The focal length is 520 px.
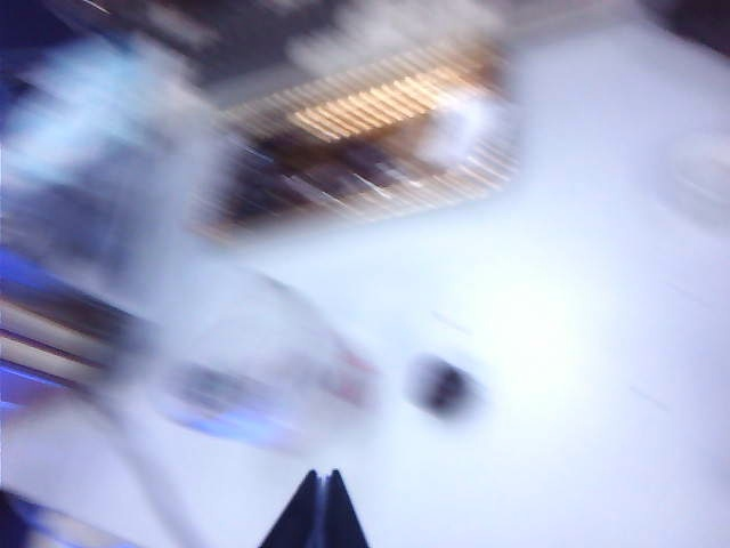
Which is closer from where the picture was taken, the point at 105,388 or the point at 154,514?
the point at 154,514

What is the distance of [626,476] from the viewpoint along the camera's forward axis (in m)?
0.24

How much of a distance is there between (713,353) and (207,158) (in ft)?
1.46

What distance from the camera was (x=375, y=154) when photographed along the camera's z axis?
0.40m

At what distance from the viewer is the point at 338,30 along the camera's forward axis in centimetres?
46.1

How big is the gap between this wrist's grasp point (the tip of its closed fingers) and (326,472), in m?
0.23

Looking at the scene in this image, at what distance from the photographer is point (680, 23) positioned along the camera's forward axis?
0.34 m

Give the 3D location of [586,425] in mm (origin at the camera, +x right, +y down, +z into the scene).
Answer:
(106, 75, 256)

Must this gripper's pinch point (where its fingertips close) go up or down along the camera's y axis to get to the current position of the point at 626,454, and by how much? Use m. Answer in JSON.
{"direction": "down", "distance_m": 0.048}

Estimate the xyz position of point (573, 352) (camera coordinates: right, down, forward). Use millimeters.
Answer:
(107, 42, 276)

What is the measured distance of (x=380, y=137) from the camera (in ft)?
1.31

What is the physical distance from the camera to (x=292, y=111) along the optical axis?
0.46 m

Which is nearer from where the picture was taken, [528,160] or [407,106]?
[528,160]

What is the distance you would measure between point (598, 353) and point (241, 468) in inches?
8.95

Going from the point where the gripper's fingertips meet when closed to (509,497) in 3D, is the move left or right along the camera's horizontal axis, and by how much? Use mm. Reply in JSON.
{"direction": "right", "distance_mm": 76}

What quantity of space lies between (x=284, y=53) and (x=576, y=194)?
0.31 metres

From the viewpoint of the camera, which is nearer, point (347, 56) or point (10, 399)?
point (10, 399)

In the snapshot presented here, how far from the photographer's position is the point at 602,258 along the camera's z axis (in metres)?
0.29

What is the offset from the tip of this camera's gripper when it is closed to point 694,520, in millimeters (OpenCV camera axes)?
(146, 68, 124)

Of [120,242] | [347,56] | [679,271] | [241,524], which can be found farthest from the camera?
[120,242]

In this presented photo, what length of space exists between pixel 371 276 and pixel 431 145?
0.345 feet

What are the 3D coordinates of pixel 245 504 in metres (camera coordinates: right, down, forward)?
(-0.077, 0.142, 0.320)

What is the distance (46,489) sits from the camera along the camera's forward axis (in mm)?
406

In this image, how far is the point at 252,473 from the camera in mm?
328

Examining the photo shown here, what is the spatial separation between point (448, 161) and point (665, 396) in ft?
0.64

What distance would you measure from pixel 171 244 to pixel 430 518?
346mm

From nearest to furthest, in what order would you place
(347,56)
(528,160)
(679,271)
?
(679,271) → (528,160) → (347,56)
